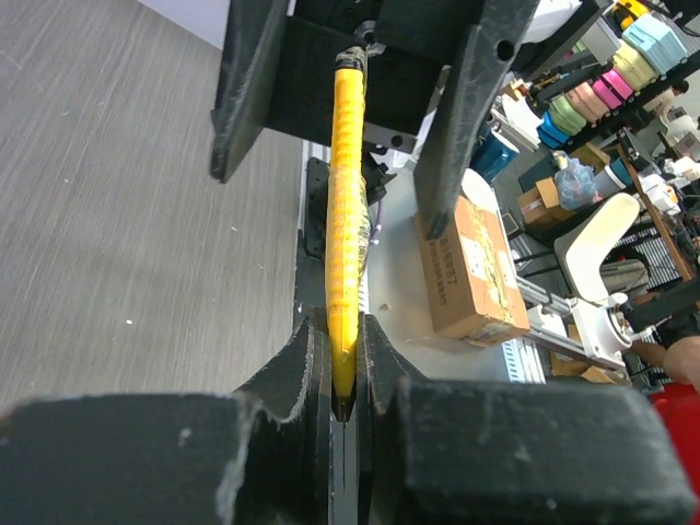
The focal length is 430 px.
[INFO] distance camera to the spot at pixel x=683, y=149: 370.9 centimetres.
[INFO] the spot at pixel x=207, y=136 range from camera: 62.1 centimetres.
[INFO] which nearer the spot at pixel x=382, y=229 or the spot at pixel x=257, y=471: The spot at pixel x=257, y=471.
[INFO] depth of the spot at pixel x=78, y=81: 52.9 centimetres.
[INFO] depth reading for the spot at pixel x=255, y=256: 57.4 centimetres.
